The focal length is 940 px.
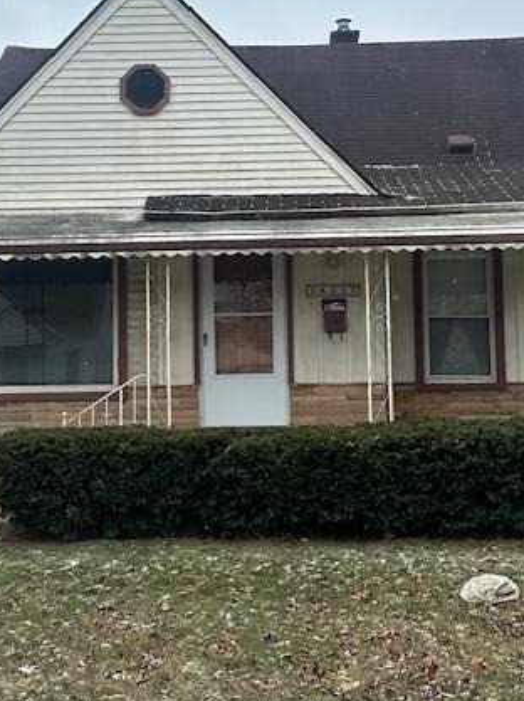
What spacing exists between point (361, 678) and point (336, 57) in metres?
12.4

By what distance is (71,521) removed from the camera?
815cm

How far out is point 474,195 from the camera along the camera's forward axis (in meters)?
10.6

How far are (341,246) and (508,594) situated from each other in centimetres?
417

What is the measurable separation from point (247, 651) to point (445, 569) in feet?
6.21

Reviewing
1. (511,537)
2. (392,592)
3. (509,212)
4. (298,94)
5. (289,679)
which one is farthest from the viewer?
(298,94)

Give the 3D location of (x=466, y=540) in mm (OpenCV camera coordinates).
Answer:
(1659, 1539, 7743)

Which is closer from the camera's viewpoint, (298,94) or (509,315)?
(509,315)

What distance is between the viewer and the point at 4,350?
10.6m

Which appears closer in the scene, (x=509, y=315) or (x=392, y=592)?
(x=392, y=592)

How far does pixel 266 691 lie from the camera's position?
510cm

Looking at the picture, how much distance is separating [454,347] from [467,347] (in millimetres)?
155

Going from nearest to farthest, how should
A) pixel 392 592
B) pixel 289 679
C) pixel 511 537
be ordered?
pixel 289 679, pixel 392 592, pixel 511 537

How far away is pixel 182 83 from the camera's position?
36.3 ft

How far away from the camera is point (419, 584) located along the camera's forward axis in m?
6.57

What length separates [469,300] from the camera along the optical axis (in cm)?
1101

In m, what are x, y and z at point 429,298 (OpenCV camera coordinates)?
(1.95, -0.61, 10.99)

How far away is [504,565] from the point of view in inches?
272

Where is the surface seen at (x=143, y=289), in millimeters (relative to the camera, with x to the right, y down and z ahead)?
(-1343, -688, 10644)

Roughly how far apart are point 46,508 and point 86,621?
2.15 metres

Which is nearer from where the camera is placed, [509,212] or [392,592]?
[392,592]

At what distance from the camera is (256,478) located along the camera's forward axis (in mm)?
7835

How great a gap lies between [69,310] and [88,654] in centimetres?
559
